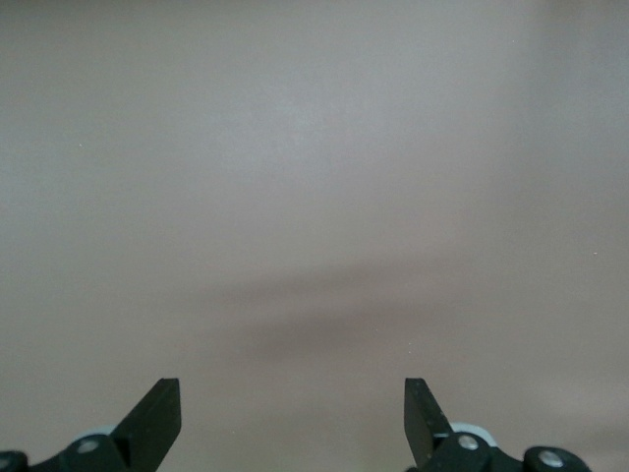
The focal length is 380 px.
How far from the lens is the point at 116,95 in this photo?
1.878ft

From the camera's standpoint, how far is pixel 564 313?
0.642 metres

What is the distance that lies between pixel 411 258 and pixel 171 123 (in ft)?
1.418

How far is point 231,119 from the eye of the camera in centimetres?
58.1

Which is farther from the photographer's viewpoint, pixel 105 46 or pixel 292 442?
pixel 292 442

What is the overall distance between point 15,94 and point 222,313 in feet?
1.494

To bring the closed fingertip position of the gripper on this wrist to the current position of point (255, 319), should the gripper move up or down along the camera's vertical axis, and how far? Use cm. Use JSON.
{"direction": "down", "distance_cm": 6.8}

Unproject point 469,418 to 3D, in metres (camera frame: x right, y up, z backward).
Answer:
(0.268, -0.315, -0.669)

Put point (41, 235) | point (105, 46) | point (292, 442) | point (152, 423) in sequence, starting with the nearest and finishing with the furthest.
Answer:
point (152, 423), point (105, 46), point (41, 235), point (292, 442)

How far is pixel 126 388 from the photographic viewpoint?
25.50 inches

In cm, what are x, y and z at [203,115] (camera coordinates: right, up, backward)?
(-17.3, 19.0, -58.0)

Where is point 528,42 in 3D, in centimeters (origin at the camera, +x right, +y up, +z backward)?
(31.9, 29.9, -57.2)

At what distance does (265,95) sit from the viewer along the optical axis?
57.7 centimetres

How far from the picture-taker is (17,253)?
60.6 cm

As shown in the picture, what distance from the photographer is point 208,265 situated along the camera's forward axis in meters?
0.616

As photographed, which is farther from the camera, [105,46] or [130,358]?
[130,358]

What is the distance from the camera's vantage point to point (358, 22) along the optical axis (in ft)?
1.846

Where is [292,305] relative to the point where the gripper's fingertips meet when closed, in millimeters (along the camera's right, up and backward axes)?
(-31, -45, -466)

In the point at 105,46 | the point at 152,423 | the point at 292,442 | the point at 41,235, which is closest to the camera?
the point at 152,423

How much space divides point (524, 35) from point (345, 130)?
30.4 centimetres

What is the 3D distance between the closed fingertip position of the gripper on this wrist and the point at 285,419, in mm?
560

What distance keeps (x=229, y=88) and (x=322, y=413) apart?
1.831 feet

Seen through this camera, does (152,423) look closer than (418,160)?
Yes

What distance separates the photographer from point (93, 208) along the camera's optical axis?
59.8 centimetres

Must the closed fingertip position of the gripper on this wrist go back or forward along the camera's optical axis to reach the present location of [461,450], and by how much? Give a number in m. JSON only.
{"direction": "back", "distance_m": 0.064}

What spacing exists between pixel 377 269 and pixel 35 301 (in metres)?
0.563

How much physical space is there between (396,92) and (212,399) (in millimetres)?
589
